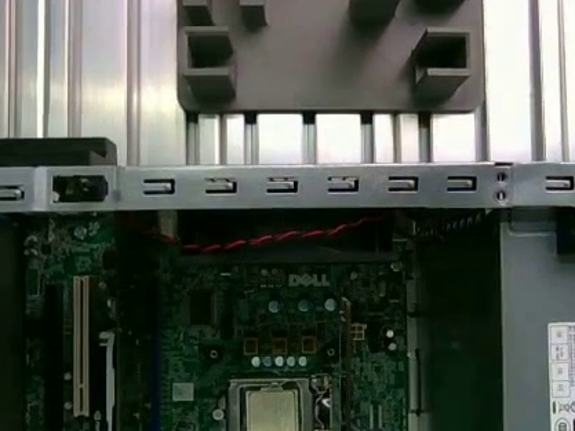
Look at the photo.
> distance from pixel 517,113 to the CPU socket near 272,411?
approx 26.0cm
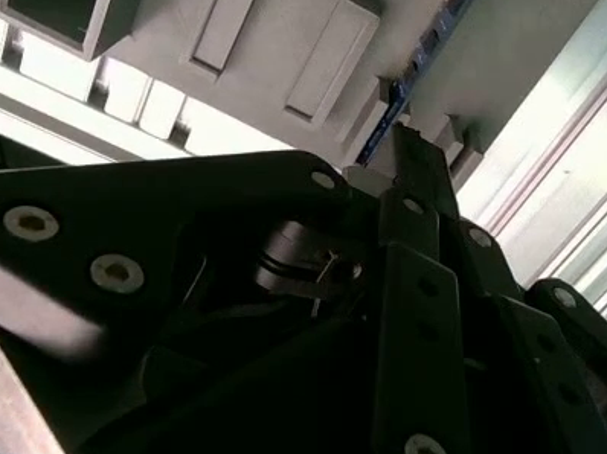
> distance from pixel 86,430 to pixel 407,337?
approx 4.0cm
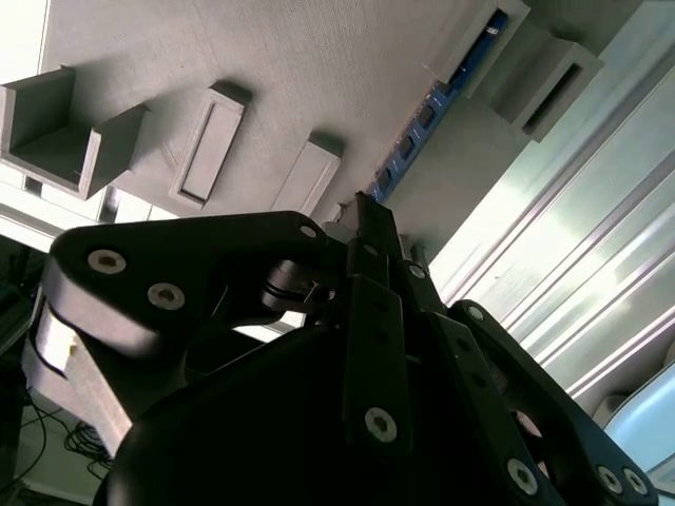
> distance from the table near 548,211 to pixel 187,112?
approx 18.5cm
